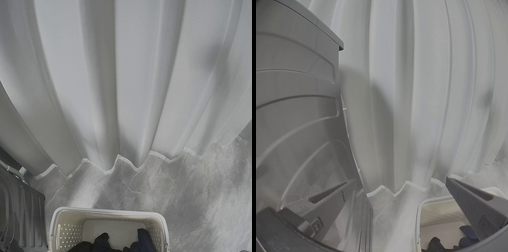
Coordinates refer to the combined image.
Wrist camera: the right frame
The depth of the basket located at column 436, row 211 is 25 centimeters.
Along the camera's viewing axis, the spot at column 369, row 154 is 52 centimeters out.
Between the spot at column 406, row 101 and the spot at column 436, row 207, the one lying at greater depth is the spot at column 406, row 101.
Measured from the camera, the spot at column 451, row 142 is 48 centimeters away.
